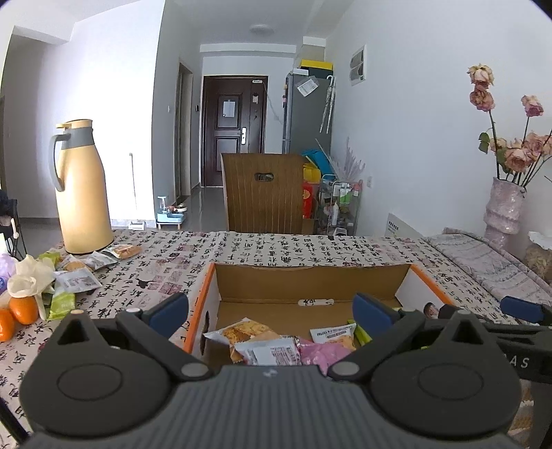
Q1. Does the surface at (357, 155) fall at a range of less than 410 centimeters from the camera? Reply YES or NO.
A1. YES

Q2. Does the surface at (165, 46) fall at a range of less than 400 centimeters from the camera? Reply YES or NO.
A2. YES

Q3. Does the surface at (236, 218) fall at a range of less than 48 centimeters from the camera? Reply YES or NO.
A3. NO

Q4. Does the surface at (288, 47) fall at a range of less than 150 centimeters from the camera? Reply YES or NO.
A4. NO

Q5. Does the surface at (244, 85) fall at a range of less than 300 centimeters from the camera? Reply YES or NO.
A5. NO

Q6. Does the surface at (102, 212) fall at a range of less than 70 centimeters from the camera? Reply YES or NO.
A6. YES

